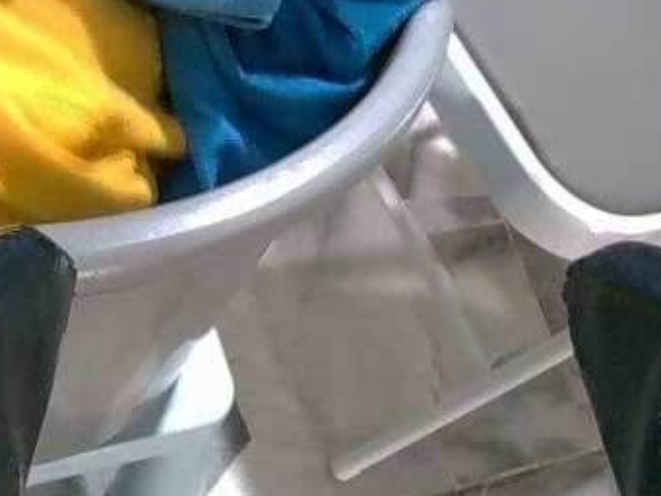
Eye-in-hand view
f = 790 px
Question: Along the viewing direction, how far away is the spot at pixel (55,146)? (in meters) Just the number.
Answer: 0.202

Question: Has the spot at pixel (539,14) got more than 1 meter of space between it and the camera? (yes/no)
Answer: No.

Question: Checking: how far is the spot at pixel (566,202) from my camera right now? (in meters) Just the number.
Answer: 0.511

Question: Looking at this photo, what's the depth of the spot at pixel (468,289)? (in meters) Just the number.
Answer: 1.030

Question: The spot at pixel (293,76) — depth? (in meters) Just the number.
Answer: 0.260

Question: How far does the spot at pixel (37,62) lie from the point of view of this shot? (in meters) Just the number.
Answer: 0.201

Question: The spot at pixel (113,279) is how far from the camera? (in meters) Just the number.
Answer: 0.180

